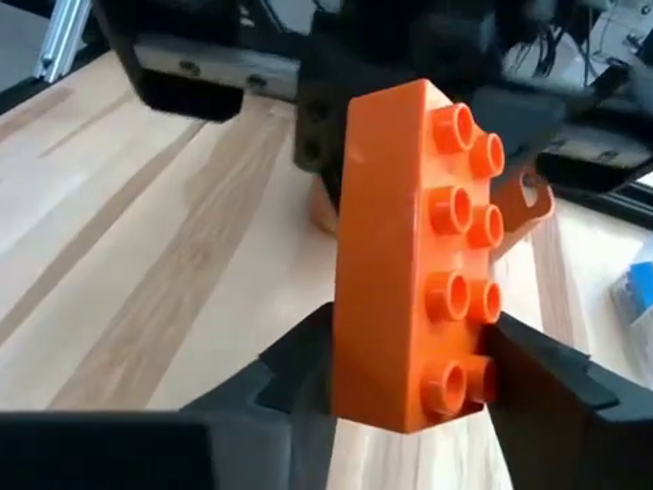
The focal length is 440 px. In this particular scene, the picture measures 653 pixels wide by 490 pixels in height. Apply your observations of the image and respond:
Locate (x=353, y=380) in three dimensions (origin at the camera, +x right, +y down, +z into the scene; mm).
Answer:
(6, 27, 90)

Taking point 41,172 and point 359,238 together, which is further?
point 41,172

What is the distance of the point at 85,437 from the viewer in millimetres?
38

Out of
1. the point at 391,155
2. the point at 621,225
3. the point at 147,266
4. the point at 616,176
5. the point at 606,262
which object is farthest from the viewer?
the point at 621,225

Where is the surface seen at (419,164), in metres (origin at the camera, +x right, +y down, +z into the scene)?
(0.019, -0.016, 0.088)

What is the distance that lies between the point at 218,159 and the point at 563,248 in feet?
1.173

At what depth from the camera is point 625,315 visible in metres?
0.388

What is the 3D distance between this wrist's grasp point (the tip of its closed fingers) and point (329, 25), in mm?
87

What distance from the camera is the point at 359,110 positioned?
98 millimetres

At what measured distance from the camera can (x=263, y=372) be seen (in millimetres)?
72

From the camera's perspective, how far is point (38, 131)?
400 millimetres

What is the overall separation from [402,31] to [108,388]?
0.246 m

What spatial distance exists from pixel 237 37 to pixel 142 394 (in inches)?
8.44

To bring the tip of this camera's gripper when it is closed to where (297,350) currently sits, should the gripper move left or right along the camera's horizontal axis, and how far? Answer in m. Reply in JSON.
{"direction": "left", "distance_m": 0.027}

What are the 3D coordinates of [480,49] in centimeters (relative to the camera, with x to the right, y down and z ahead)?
(4.5, -5.7, 12.6)

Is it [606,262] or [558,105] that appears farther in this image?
[606,262]

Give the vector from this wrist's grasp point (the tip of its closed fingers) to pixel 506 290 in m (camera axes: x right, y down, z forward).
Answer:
(0.139, 0.021, 0.276)

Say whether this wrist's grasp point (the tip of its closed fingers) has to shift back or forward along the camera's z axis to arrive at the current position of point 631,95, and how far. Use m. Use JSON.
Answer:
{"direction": "forward", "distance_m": 0.018}

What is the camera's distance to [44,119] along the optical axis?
412 millimetres

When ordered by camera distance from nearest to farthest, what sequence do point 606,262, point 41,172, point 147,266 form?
point 147,266
point 41,172
point 606,262

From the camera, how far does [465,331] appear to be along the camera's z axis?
9.3cm

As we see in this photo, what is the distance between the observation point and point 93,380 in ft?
0.878

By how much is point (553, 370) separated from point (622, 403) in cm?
1.2

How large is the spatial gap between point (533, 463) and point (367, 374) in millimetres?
34

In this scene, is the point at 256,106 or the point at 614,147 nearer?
the point at 614,147

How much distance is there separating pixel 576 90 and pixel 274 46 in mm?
94

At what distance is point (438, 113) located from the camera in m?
0.090
